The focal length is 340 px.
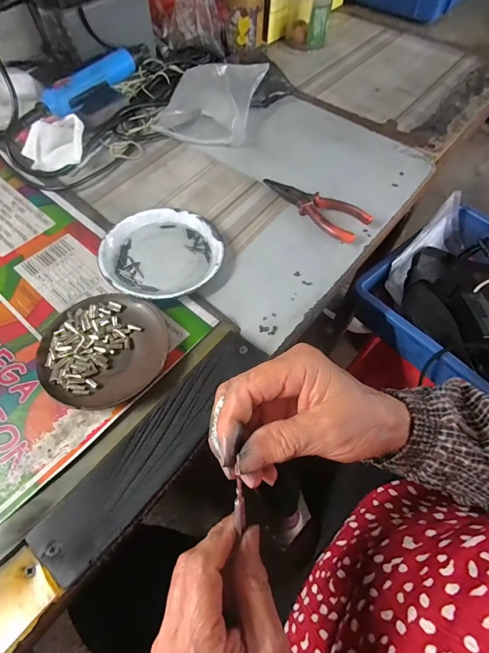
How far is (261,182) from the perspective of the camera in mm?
465

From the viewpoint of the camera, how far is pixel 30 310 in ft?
1.156

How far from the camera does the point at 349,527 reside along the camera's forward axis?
1.148 feet

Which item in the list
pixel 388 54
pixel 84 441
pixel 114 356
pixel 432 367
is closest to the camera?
pixel 84 441

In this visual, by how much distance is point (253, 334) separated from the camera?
0.349 metres

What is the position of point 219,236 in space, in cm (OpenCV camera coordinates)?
(-3.0, -10.5, 40.1)

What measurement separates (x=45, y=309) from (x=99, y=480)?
18.8cm

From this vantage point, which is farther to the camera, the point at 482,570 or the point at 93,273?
the point at 93,273

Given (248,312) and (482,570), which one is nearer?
(482,570)

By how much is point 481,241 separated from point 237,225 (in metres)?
0.436

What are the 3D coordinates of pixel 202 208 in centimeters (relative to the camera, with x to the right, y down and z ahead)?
(-5.4, -15.1, 44.1)

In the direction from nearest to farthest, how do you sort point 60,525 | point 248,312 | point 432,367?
point 60,525
point 248,312
point 432,367

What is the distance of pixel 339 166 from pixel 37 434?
0.501 meters

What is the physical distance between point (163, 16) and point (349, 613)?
0.893 metres

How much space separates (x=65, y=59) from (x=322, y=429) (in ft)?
2.262

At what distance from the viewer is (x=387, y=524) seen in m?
0.322

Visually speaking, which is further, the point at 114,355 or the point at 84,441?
the point at 114,355

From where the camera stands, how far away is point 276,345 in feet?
1.127

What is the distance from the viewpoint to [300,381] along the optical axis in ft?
0.644

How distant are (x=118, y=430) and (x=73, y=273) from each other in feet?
0.621

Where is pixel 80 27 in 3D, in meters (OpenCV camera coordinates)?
(-0.245, -0.446, 0.511)

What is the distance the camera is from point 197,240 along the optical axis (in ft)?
1.343

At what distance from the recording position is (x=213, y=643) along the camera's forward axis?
6.36 inches
